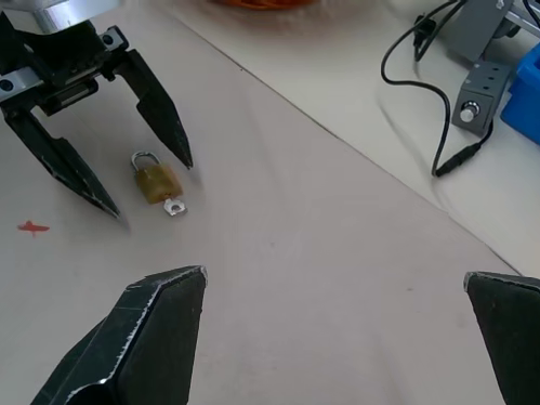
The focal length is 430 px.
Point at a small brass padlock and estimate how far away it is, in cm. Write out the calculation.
Pixel: (158, 184)
Edge pixels: (142, 191), (174, 175)
Size in pixels = √((174 − 142)² + (191 − 175)²) = 36 px
Physical size ≈ 2.4 cm
Depth = focal length × physical size ÷ size in pixels = 430 × 2.4 ÷ 36 = 28.7 cm
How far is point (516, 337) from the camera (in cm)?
8.2
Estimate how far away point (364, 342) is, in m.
0.263
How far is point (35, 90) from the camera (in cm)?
22.6
